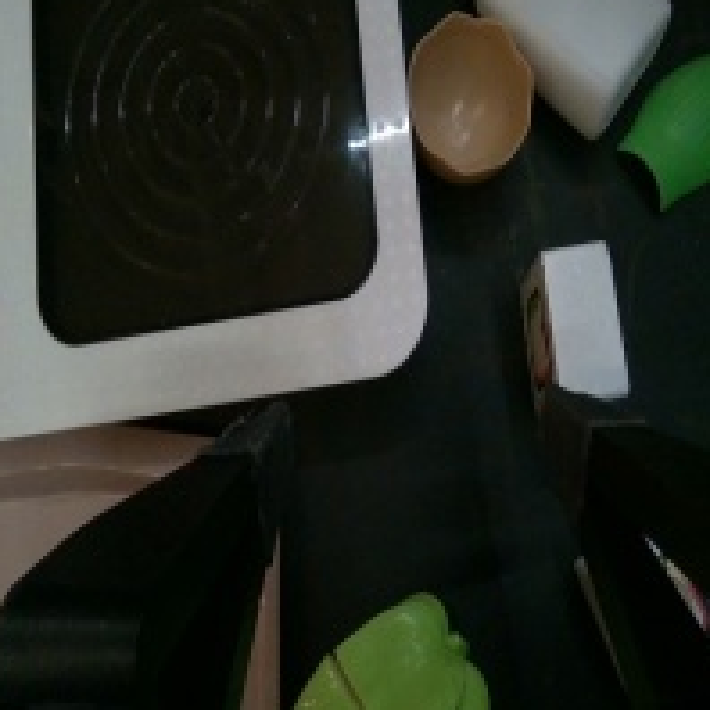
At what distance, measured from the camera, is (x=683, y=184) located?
0.193 meters

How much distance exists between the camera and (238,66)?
6.94 inches

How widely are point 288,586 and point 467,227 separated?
11.2 cm

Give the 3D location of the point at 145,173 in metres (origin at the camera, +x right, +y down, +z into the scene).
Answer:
(-0.063, -0.041, 0.174)

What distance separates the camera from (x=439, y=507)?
18.9cm

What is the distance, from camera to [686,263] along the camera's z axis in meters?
0.192

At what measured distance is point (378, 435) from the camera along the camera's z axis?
0.195m

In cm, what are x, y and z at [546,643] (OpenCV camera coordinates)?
(6.3, 7.1, 18.0)

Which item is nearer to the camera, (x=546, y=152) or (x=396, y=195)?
(x=396, y=195)

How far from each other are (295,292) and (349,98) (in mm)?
48

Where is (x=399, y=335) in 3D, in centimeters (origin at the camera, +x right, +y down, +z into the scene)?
(1.3, -0.4, 15.8)

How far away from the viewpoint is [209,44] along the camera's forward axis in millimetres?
178

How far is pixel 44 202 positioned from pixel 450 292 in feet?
0.431

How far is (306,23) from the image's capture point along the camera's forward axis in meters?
0.177

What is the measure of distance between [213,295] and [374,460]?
0.224 ft

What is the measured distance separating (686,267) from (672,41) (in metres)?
0.067

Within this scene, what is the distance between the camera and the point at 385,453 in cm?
19.4

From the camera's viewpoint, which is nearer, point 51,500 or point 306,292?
point 306,292

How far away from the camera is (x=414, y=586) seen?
0.186m

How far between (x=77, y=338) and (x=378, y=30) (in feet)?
0.372
